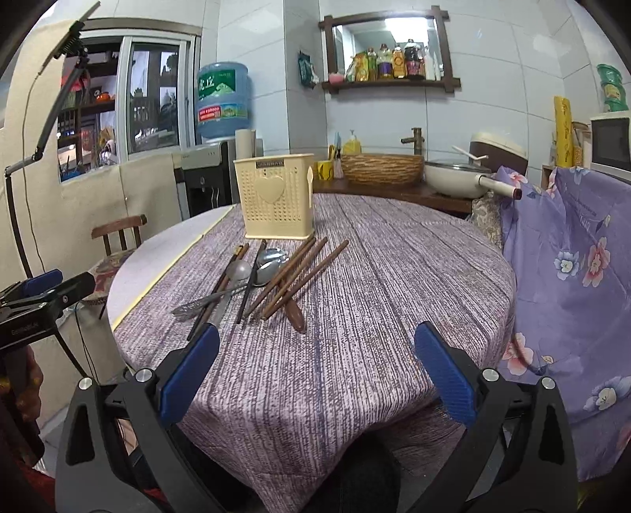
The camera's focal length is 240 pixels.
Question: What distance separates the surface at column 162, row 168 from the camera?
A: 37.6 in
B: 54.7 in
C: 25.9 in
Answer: A

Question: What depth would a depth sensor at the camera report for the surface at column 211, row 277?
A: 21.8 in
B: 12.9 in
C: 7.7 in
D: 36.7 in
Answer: B

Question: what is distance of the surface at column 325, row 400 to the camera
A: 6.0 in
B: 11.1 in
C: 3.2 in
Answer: A

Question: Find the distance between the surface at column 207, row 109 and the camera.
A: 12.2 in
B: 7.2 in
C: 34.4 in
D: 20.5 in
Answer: C

